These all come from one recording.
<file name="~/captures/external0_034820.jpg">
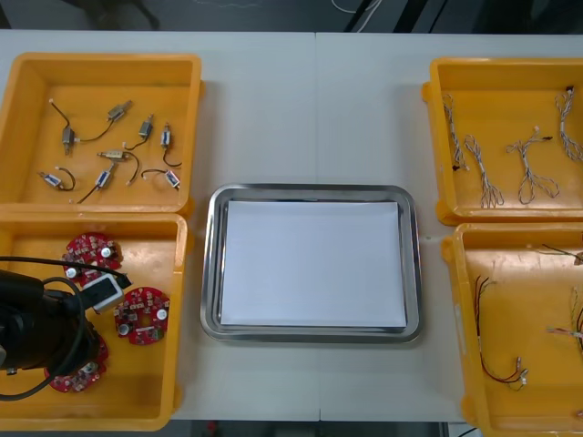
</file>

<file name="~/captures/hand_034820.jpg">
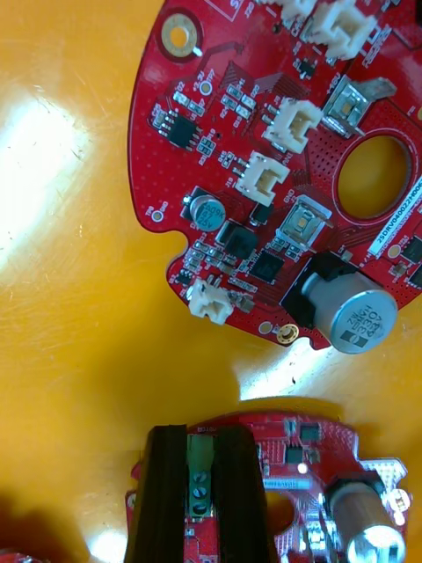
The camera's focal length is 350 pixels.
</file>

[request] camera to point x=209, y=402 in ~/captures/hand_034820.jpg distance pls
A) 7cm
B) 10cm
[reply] B
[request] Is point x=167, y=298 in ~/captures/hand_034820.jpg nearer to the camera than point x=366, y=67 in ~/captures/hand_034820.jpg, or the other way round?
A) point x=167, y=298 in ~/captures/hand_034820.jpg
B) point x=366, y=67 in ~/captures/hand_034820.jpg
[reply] B
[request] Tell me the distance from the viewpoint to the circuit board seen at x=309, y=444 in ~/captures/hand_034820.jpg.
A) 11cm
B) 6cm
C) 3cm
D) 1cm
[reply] A
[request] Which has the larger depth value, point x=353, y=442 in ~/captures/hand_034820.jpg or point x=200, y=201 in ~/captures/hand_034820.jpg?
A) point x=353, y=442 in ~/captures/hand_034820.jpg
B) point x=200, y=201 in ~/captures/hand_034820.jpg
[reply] A
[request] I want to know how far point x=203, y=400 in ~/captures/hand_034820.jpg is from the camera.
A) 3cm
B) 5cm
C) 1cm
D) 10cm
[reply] D
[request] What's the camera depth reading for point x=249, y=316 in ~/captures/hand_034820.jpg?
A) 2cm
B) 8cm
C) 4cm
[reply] B
